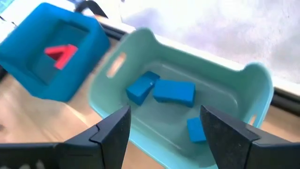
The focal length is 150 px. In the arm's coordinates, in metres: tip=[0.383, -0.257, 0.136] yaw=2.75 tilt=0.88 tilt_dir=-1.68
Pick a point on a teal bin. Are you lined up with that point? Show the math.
Teal bin: pixel (253, 80)
Where the gripper would land if lowered straight down: (189, 138)
Error right in the image ~ 0.087 m
Error up in the image ~ 0.054 m
Image right, in the arm's axes = (cos(yaw), sin(yaw)) = (cos(2.75), sin(2.75)) = (-0.924, 0.382)
Image up, in the arm's axes = (-sin(yaw), cos(yaw)) = (-0.382, -0.924)
Move = error right * image right + error up * image up = 0.087 * (-0.924, 0.382) + 0.054 * (-0.382, -0.924) = (-0.101, -0.017) m
New position = tip + move = (0.383, -0.257) + (-0.101, -0.017) = (0.282, -0.274) m
Distance to move = sqrt((-0.101)**2 + (-0.017)**2) = 0.102 m
Lined up (within 0.02 m)? 0.102 >= 0.02, so no
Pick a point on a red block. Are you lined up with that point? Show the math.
Red block: pixel (61, 54)
Where the gripper would land if lowered straight down: (189, 138)
Error right in the image ~ -0.273 m
Error up in the image ~ 0.195 m
Image right, in the arm's axes = (cos(yaw), sin(yaw)) = (cos(2.75), sin(2.75)) = (-0.924, 0.382)
Image up, in the arm's axes = (-sin(yaw), cos(yaw)) = (-0.382, -0.924)
Move = error right * image right + error up * image up = -0.273 * (-0.924, 0.382) + 0.195 * (-0.382, -0.924) = (0.178, -0.284) m
New position = tip + move = (0.383, -0.257) + (0.178, -0.284) = (0.561, -0.541) m
Distance to move = sqrt(0.178**2 + (-0.284)**2) = 0.335 m
Lined up (within 0.02 m)? 0.335 >= 0.02, so no
